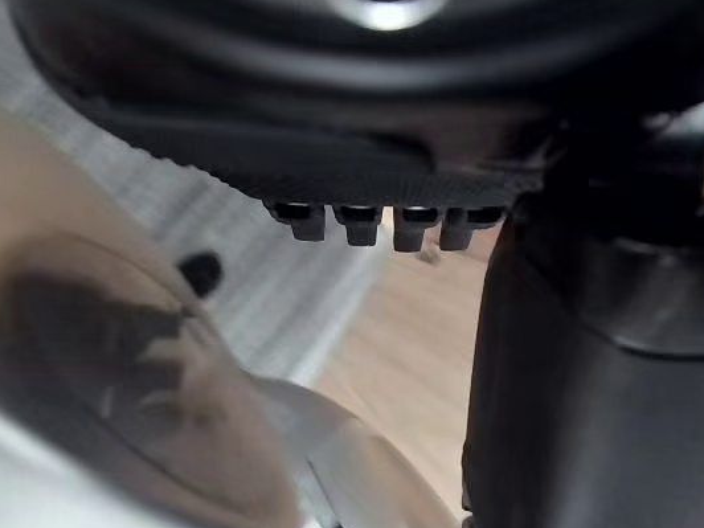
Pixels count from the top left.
(1) For this image, is the camera closer to point x=43, y=0 or not, when compared with point x=57, y=454? Write 1 for yes and 0 for no.
Solution: 1
(2) Would you say point x=398, y=274 or point x=3, y=351 is farther from the camera?
Solution: point x=398, y=274
(3) how far away is point x=343, y=281 from the camera in this shot
Use centimetres.
Solution: 88.5
(4) Work out how far point x=3, y=351 is from point x=343, y=281. Use centimetres.
Solution: 78.8
(5) Need the closer of point x=316, y=312 and point x=0, y=338 to the camera.
Solution: point x=0, y=338
(6) How far apart, point to point, are point x=316, y=312 and point x=398, y=274? Use centimetres.
Solution: 20.5
(7) What's the 3D distance point x=43, y=0 to point x=57, y=454? Use centimetres.
Solution: 8.8
